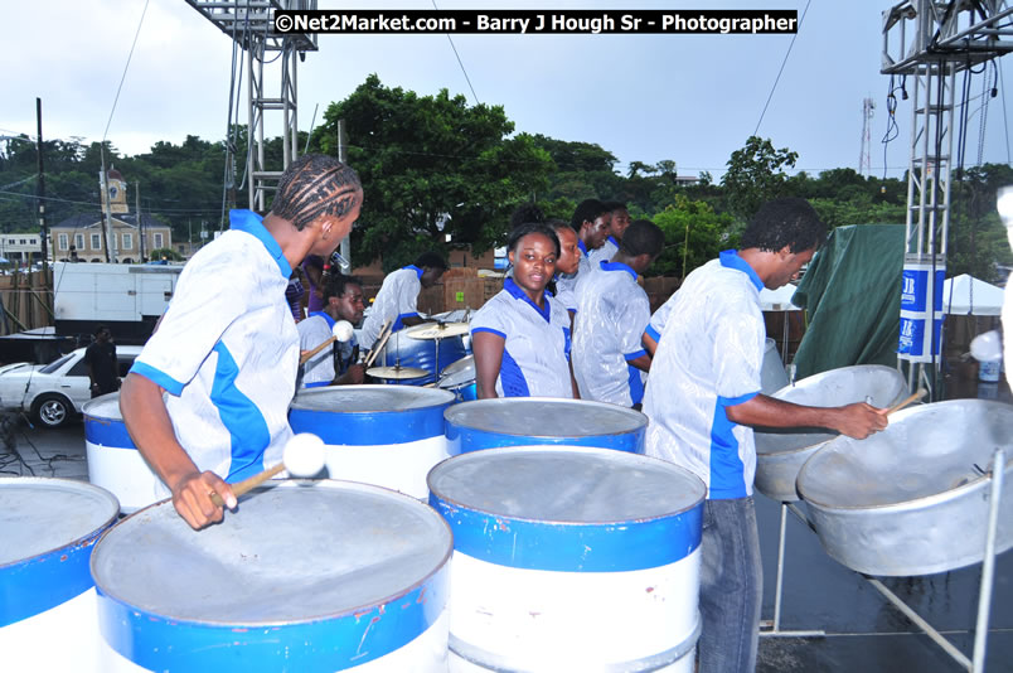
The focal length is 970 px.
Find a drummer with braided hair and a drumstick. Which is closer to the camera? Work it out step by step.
Drummer with braided hair: pixel (233, 344), depth ≈ 188.4 cm
Drumstick: pixel (292, 458), depth ≈ 167.5 cm
Compare the depths: 167.5 < 188.4
Closer to the camera: drumstick
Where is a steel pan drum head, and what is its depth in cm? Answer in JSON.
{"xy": [274, 555], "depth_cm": 166.6}
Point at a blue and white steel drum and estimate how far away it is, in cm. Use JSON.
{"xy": [543, 425], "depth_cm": 270.2}
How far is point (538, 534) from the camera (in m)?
1.768
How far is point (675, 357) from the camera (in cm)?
265.5
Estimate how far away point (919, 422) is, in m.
2.938
